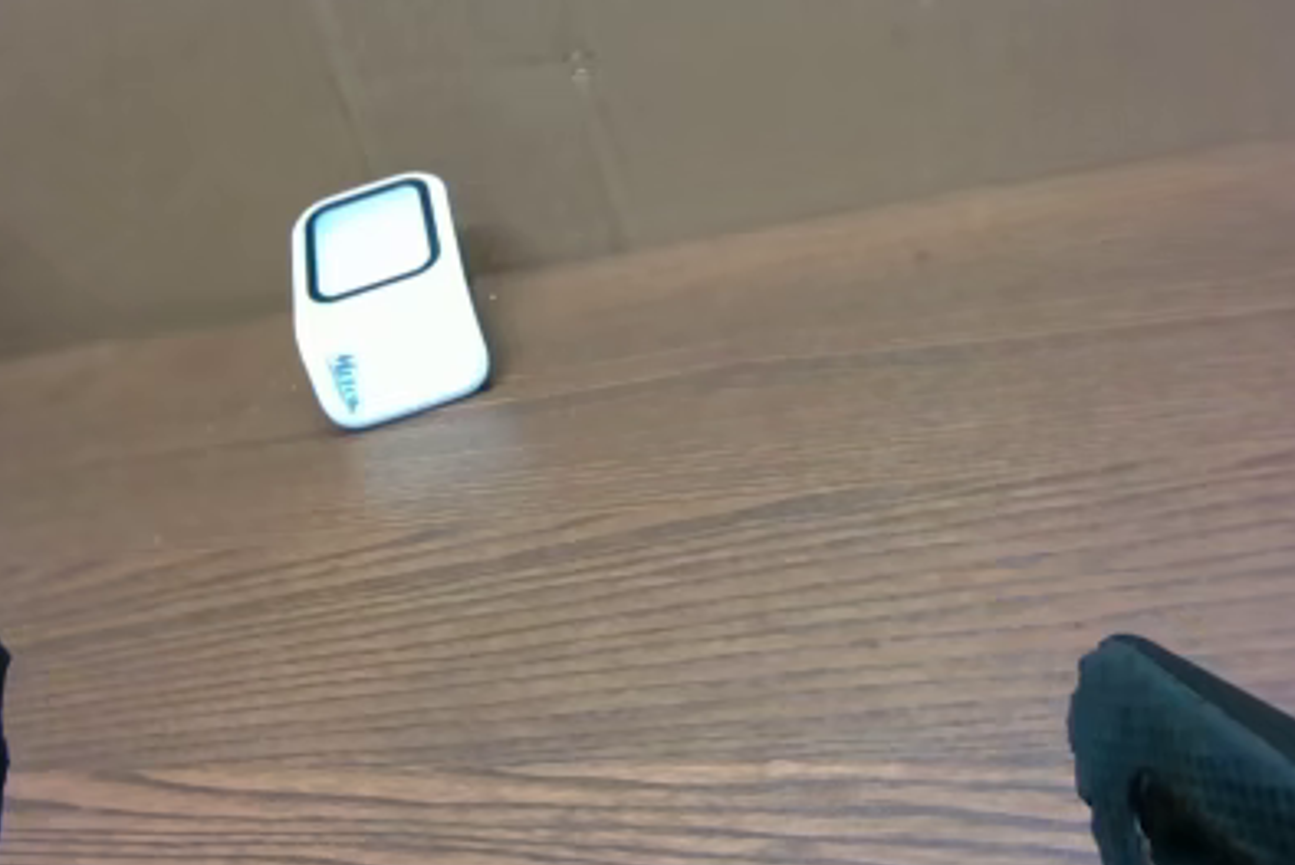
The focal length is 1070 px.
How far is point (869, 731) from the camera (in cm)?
30.1
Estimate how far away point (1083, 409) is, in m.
0.398
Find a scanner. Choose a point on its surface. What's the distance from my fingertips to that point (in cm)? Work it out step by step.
Where the fingertips would meet: at (564, 686), depth ~ 9.5 cm
Scanner: at (386, 300), depth ~ 53.1 cm
Forward = object depth - fingertip depth = 53.1 - 9.5 = 43.6 cm
Right of the fingertips ~ -8.9 cm
Down from the fingertips ~ -3.1 cm
Total distance = sqrt(forward**2 + right**2 + down**2) = sqrt(43.6**2 + (-8.9)**2 + (-3.1)**2) = 44.6 cm
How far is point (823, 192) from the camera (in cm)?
61.4
